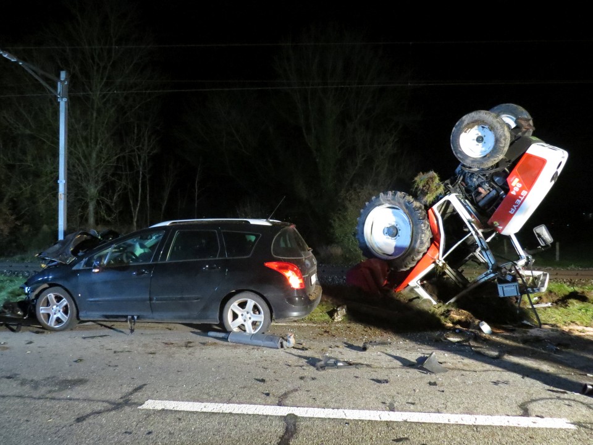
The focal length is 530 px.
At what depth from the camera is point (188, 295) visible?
7.52 m

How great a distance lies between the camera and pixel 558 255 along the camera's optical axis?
71.9ft

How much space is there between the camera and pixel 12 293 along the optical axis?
10.2 meters

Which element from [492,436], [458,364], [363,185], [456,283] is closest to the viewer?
[492,436]

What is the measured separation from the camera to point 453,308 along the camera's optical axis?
8914 millimetres

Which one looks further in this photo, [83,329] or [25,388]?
[83,329]

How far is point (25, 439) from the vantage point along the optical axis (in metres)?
4.32

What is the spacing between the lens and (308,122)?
84.1ft

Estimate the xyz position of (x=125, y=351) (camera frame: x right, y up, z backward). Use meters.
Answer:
(-2.22, -1.67, -6.93)

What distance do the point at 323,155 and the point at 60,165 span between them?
550 inches

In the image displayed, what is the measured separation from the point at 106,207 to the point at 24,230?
3.97 metres

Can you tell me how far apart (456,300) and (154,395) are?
5716 mm

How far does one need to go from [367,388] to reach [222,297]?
2700 millimetres

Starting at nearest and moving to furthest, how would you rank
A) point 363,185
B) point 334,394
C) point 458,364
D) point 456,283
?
point 334,394, point 458,364, point 456,283, point 363,185

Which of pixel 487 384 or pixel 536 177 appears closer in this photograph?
pixel 487 384

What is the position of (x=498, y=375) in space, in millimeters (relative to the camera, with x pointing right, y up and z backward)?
(2284, -1731, -6031)

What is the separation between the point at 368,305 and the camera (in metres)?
9.06

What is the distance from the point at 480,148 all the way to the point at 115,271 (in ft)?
19.4

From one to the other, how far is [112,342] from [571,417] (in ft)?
18.6

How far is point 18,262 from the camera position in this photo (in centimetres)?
2012

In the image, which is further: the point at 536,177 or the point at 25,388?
the point at 536,177

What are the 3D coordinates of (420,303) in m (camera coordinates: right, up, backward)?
(2.07, -1.34, -8.88)

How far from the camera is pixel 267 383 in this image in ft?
18.7
